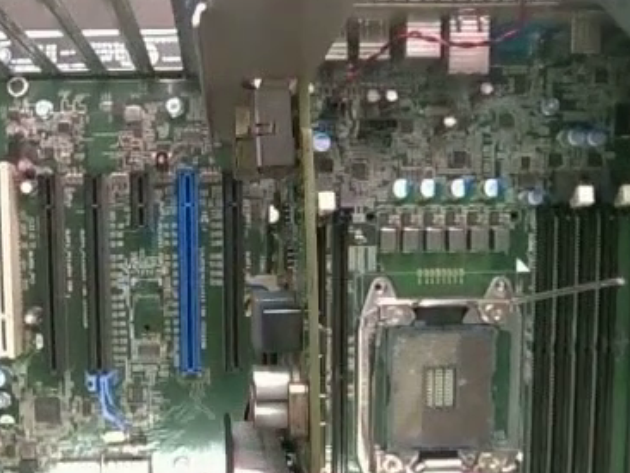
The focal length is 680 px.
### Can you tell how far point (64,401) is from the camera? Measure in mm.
294 millimeters or so.

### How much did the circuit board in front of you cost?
Can't tell from a photo.

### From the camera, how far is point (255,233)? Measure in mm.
I'd say 307 millimeters.

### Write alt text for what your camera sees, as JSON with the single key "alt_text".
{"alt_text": "Top-down view of green computer circuitry with a processor socket, a blue expansion slot and several black slots."}

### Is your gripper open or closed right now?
I can't tell, because no gripper fingers are clearly visible in this view.

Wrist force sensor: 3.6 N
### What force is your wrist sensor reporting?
3.6 N

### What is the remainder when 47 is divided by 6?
The remainder is 5, since 6 times 7 is 42.

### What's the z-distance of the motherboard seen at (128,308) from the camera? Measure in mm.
It's 299 millimeters away.

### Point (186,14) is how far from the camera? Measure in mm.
Roughly 220 millimeters from the viewpoint.

